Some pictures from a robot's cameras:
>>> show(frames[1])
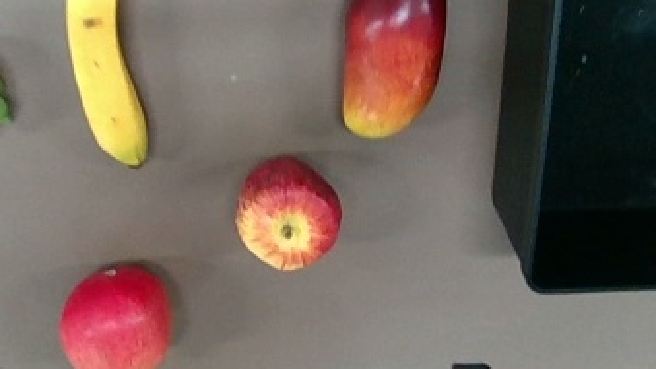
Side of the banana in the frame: left.
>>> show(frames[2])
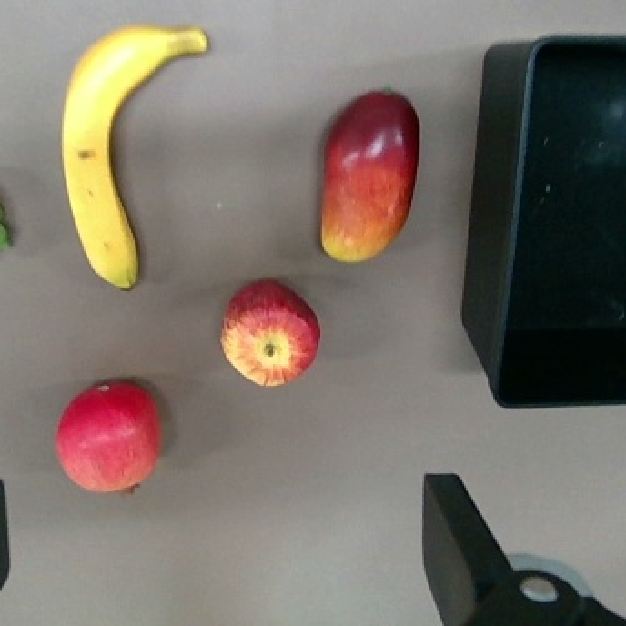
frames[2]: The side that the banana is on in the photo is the left.
